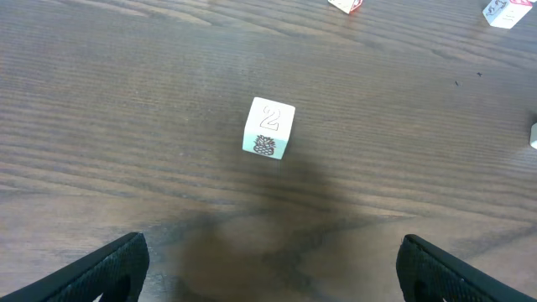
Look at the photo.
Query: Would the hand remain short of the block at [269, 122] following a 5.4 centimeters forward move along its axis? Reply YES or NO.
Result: YES
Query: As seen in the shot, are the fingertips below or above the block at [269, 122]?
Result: below
